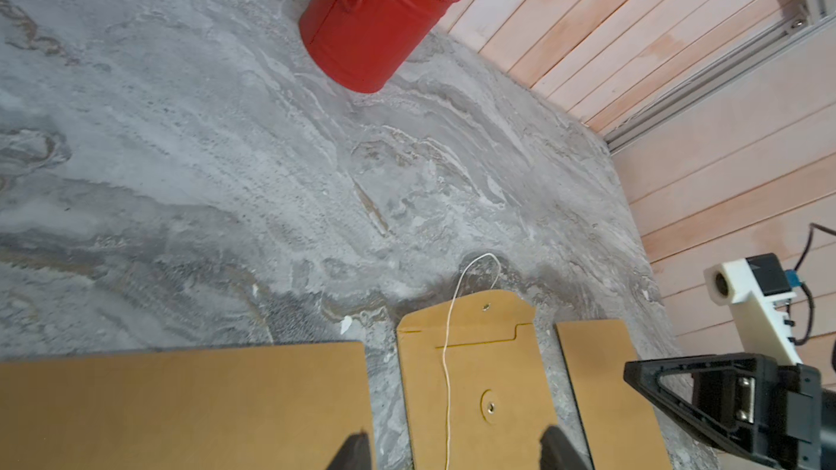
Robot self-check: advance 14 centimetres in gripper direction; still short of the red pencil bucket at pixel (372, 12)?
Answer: yep
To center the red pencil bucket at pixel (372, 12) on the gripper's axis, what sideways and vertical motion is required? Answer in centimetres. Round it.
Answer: left by 6 and up by 8
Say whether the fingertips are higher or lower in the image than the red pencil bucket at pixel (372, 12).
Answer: lower
